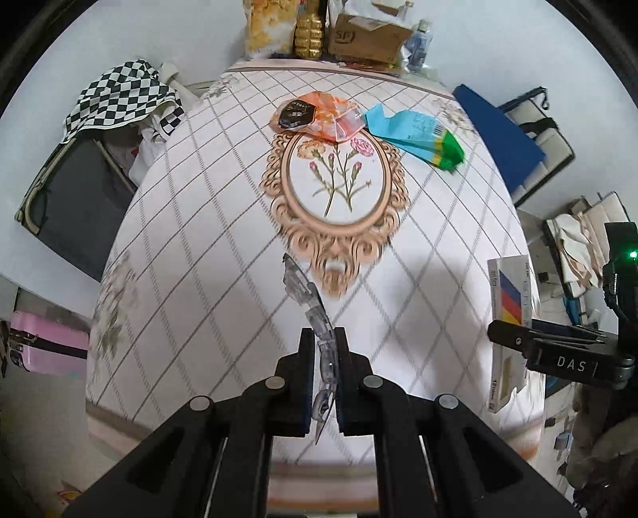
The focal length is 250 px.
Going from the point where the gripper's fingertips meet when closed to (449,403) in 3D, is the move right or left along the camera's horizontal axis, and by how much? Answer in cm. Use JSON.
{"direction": "right", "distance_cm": 4.0}

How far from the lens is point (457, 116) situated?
456mm

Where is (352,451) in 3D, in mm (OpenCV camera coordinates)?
(32, 183, 198)

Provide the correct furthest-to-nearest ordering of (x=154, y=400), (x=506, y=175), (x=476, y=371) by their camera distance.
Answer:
(x=506, y=175)
(x=476, y=371)
(x=154, y=400)

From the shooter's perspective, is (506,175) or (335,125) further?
(506,175)

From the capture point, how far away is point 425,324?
0.839ft

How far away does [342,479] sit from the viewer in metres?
0.18

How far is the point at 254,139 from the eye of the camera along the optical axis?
34.4 cm

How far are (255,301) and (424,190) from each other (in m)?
0.28

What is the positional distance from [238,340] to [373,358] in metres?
0.14

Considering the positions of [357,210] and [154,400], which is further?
[357,210]

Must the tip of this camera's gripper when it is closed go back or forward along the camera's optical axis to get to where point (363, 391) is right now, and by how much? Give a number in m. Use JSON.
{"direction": "back", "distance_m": 0.057}

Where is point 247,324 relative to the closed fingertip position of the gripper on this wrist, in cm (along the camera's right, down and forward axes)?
(-7.6, 2.0, 11.0)

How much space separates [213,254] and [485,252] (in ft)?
1.21

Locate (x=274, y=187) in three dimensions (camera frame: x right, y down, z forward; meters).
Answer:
(-0.062, -0.111, 0.308)

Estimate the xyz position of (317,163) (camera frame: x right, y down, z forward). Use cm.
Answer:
(-0.5, -15.5, 33.1)

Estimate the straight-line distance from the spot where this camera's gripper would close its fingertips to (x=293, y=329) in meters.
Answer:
0.12

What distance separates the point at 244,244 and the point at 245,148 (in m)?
0.17

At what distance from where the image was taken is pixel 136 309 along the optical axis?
23.1 cm

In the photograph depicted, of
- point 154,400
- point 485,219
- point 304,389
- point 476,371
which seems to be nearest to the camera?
point 304,389

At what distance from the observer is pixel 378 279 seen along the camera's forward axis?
0.890 ft

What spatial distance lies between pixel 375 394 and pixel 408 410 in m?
0.01

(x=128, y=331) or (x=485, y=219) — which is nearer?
(x=128, y=331)

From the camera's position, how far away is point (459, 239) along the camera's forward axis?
0.30 m

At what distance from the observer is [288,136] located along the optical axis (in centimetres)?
35.2

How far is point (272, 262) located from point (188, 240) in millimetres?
114

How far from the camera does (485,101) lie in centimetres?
59.4
